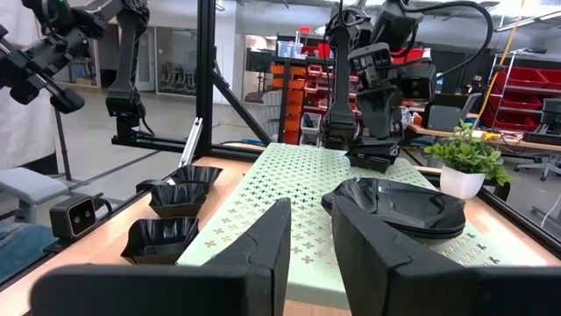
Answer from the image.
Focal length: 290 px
[INFO] farther-by pixel [93, 182] vs pixel [439, 207]: 220.4 cm
[INFO] farther from camera (pixel [483, 208] vs the rounded leaf-like black plate at [396, 206]): pixel [483, 208]
[INFO] Distance (the rounded leaf-like black plate at [396, 206], pixel [420, 114]): 255.5 cm
[INFO] farther from camera (pixel [420, 114] vs pixel [407, 203]): pixel [420, 114]
[INFO] pixel [454, 209] distance from lens: 20.2 cm
[INFO] 3D distance between pixel [454, 209] and pixel [407, 203]: 3.2 cm
[INFO] distance from camera to pixel [319, 69]: 270.2 cm
[INFO] distance from pixel [483, 208] to pixel [319, 69]: 227.8 cm
